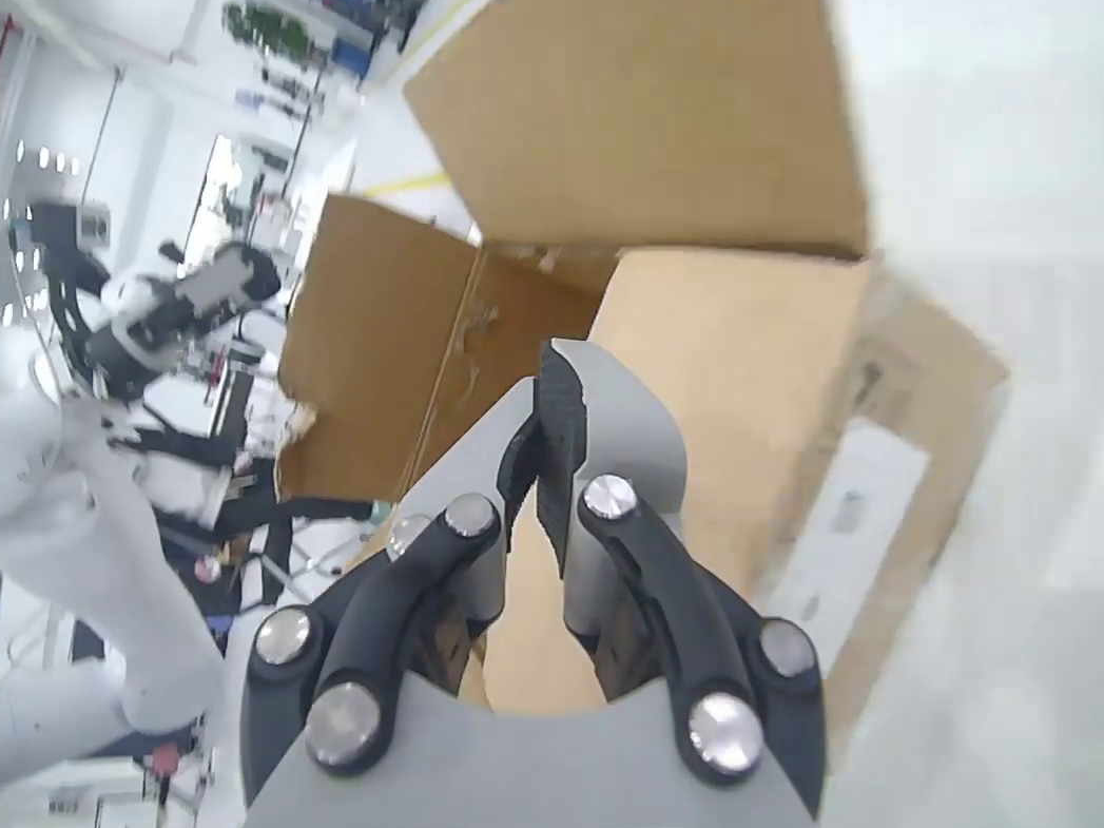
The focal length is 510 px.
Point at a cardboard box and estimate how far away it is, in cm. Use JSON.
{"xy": [652, 100], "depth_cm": 17.5}
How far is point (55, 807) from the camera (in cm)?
406.4
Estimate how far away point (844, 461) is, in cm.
16.8
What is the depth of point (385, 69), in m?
5.156
